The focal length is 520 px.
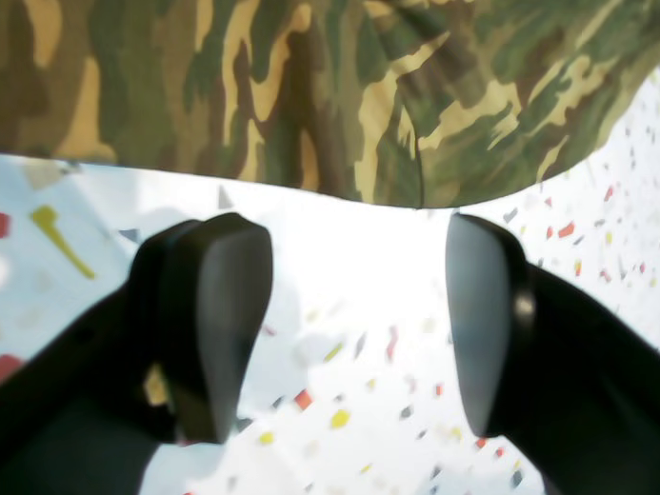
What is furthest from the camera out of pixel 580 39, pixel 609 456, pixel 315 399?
pixel 580 39

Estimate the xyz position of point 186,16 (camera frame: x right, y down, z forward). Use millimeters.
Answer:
(-52, -83, 192)

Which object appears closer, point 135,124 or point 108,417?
point 108,417

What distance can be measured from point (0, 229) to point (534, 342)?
16.4 centimetres

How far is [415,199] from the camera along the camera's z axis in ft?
0.883

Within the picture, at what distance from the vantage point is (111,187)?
18.7 cm

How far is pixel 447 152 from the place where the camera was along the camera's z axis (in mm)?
277

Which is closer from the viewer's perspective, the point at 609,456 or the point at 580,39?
the point at 609,456

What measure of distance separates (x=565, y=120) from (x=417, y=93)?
0.125 meters

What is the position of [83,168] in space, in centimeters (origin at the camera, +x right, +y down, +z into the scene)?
(-8.4, -2.7, 18.1)

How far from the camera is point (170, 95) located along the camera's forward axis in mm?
193

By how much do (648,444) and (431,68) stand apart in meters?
0.236

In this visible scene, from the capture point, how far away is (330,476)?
250mm

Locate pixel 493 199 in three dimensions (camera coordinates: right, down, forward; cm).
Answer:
(9.5, -2.8, 30.2)

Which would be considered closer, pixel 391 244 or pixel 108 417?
pixel 108 417

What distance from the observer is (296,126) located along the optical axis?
225 millimetres

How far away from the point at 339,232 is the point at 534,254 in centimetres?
14.9

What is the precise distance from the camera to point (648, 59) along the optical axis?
0.386m

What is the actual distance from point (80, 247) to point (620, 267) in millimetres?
371

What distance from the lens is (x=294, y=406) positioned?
0.779 ft

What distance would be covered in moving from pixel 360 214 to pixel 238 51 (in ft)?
0.299

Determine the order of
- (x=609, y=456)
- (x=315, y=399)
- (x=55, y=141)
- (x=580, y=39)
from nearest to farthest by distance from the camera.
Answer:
(x=609, y=456), (x=55, y=141), (x=315, y=399), (x=580, y=39)

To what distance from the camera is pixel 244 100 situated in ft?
0.690
